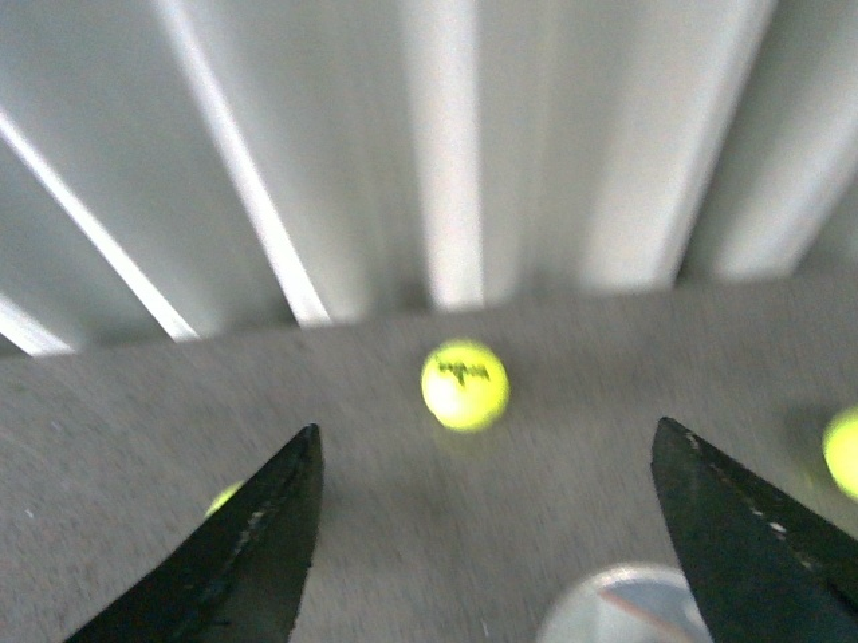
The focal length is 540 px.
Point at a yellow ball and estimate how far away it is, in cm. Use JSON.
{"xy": [463, 382], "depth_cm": 42.4}
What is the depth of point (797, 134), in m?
0.406
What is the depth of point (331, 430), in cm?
47.0
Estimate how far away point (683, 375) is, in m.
0.483
